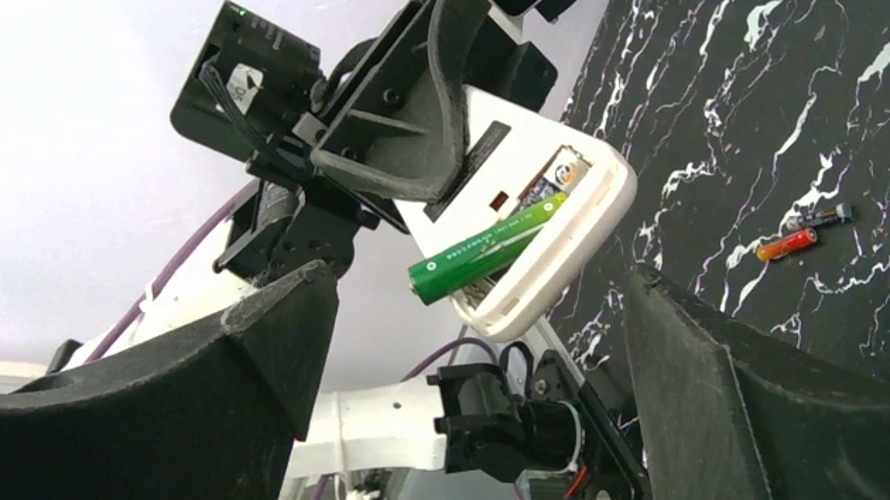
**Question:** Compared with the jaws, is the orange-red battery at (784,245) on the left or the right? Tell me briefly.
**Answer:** Confirmed: right.

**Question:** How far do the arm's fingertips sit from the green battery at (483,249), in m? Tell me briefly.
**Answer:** The green battery at (483,249) is 0.009 metres away.

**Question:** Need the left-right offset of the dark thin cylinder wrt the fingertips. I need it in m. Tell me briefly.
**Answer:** Best guess: 0.216 metres right.

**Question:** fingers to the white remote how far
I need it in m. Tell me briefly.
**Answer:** Close to 0.029 metres.

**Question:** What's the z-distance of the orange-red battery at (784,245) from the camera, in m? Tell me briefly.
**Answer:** About 0.414 metres from the camera.

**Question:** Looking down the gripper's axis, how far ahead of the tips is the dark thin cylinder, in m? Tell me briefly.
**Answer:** Looks like 0.159 metres.

